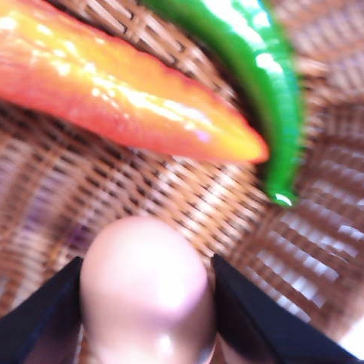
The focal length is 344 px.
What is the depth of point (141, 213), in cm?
16.5
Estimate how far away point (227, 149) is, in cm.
13.8
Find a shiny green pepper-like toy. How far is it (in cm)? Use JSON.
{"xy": [258, 75], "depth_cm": 12.7}
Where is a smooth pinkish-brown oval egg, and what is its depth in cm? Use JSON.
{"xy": [146, 292], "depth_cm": 8.6}
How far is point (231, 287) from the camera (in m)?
0.096
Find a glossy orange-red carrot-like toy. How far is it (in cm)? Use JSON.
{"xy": [82, 75], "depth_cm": 10.8}
